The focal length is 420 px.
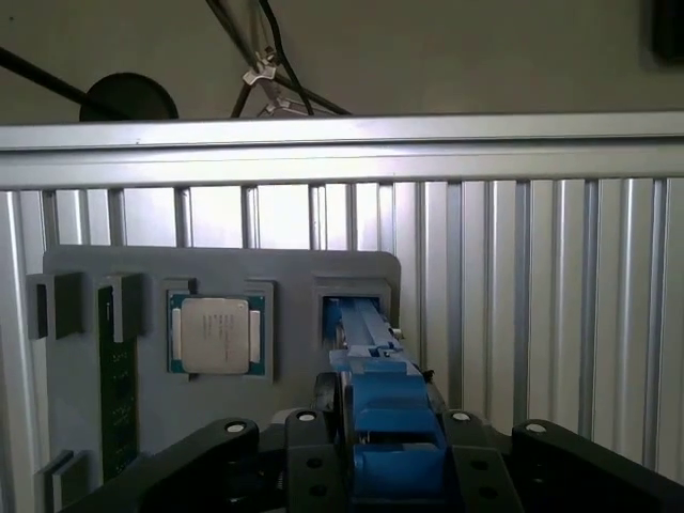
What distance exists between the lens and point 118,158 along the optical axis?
9.60 inches

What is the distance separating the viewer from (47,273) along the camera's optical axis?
0.234 metres

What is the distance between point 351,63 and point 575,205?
3.053ft

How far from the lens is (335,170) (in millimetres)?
243

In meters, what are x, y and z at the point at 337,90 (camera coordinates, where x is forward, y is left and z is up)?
(1.050, 0.017, 0.424)

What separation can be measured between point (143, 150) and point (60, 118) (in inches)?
42.55

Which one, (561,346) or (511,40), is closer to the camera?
(561,346)

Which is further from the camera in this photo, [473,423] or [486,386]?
[486,386]

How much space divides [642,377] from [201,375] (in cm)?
26.4

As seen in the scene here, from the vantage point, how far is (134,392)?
0.798 ft

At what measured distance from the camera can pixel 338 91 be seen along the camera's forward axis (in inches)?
41.33

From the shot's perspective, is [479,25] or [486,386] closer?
[486,386]

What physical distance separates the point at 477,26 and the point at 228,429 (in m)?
1.187

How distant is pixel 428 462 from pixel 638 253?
8.89 inches

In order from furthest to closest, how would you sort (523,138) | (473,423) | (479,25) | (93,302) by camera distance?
(479,25), (523,138), (93,302), (473,423)

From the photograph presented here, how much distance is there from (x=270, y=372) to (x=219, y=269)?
0.213 ft

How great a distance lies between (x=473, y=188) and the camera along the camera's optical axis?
0.801ft

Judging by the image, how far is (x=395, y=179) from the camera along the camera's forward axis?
24.3cm

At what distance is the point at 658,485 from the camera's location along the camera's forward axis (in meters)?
0.079

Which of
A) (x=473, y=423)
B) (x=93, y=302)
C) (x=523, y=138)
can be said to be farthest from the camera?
(x=523, y=138)

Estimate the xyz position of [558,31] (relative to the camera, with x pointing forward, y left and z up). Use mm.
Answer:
(1043, -540, 573)

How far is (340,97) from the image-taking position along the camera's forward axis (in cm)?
105.1

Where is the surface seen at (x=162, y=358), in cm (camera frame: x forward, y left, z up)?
(23.7, 10.3, -5.7)
